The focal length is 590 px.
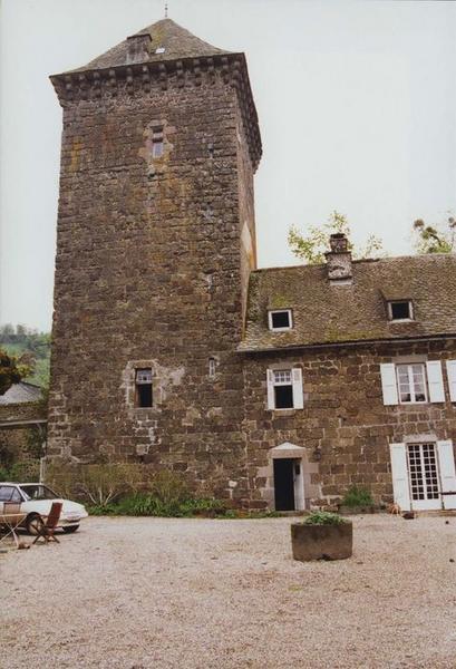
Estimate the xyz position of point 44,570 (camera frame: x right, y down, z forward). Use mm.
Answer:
(-2924, 3748, 9422)

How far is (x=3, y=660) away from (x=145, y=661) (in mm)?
1271

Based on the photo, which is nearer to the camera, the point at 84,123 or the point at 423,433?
the point at 423,433

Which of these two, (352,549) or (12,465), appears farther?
(12,465)

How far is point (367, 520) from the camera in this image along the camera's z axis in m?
15.0

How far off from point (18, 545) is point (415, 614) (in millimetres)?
8236

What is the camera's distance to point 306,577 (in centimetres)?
829

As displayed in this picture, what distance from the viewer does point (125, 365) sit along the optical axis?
18969 mm

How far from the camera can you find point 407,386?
17.7 meters

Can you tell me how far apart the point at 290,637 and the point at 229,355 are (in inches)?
515

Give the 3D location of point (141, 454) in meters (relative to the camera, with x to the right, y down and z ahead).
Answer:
(-2.66, 3.67, 18.14)

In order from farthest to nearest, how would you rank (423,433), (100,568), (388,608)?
(423,433) > (100,568) > (388,608)

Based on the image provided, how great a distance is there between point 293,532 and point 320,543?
453 millimetres

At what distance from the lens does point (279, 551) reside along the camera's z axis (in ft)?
34.7

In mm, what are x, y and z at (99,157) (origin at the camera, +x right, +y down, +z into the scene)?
(-4529, -6242, 20938)

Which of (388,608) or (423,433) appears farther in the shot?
(423,433)

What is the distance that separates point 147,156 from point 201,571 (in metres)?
15.4

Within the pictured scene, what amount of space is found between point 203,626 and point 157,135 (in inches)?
703

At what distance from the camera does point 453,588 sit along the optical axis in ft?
24.3

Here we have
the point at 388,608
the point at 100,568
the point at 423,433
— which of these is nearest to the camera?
the point at 388,608

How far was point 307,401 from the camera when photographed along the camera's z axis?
17.8 m

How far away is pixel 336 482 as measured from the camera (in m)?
17.1

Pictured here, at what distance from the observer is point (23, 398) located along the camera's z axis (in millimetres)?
33438
